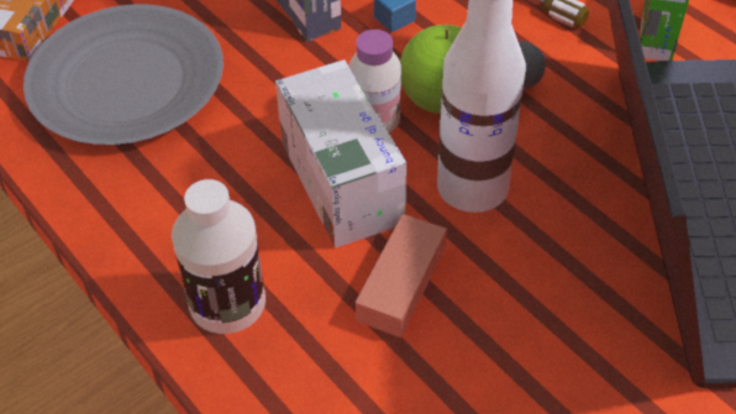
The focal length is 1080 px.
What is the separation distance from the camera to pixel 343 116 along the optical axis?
0.85 m

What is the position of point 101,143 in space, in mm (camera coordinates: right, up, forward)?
(-229, 54, 916)

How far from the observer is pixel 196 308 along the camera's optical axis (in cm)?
79.9

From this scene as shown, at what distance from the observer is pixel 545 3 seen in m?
1.02

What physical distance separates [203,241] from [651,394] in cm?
33.7

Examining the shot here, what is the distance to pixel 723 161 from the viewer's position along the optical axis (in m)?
0.90

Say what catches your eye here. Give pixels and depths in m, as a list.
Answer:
- bottle [378,74]: 0.888 m

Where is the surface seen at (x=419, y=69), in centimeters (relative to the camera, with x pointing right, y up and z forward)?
(4.3, 11.6, 90.8)

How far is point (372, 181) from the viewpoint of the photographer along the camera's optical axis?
81.9 cm

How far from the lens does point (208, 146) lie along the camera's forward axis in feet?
3.07

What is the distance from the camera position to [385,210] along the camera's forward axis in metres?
0.85

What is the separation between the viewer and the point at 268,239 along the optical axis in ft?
2.86
